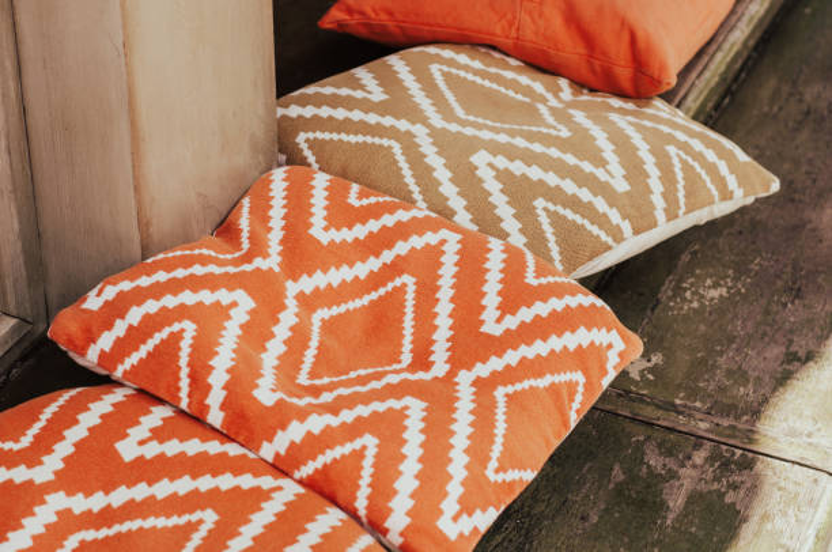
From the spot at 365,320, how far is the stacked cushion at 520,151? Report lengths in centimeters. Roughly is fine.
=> approximately 28 cm
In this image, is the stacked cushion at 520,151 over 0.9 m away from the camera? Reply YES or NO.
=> YES
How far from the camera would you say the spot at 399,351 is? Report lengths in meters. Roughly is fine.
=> approximately 1.42 m
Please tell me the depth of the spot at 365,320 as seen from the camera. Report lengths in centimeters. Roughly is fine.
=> approximately 144 cm
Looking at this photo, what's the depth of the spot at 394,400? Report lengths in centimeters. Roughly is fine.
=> approximately 133 cm
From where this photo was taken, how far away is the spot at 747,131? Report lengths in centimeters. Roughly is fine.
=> approximately 199 cm
